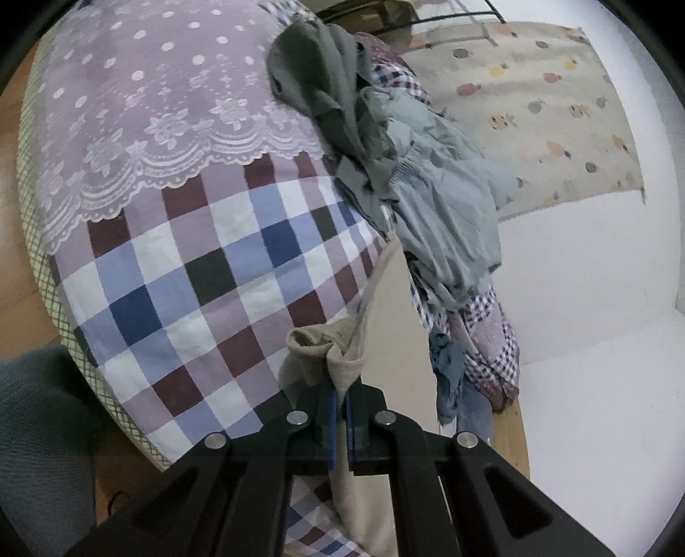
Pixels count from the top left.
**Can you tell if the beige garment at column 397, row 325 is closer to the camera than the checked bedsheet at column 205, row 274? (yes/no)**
No

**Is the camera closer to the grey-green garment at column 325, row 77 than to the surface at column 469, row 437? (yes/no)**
No

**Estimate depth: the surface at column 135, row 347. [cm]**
10.9 cm

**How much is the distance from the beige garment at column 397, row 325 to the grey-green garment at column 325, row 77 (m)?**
0.256 m

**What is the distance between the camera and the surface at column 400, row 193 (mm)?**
522 mm

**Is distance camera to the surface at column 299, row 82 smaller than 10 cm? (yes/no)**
No

